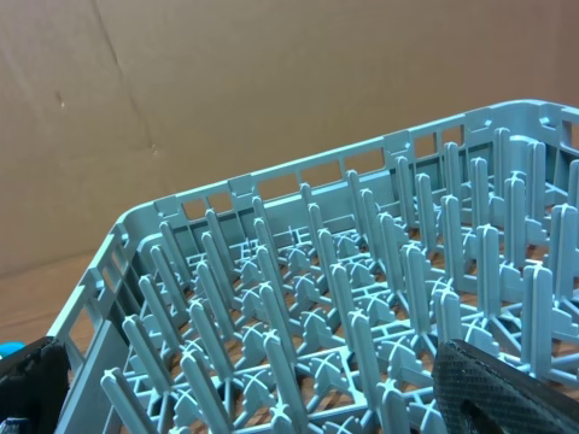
<question>What's the distance to point (82, 414) from the camera position?</question>
<answer>~10.6 inches</answer>
<question>Quick one: depth of point (188, 303)?</question>
<answer>~17.1 inches</answer>
<question>Along the viewing direction, how far away is point (363, 215)?</question>
<answer>~18.1 inches</answer>
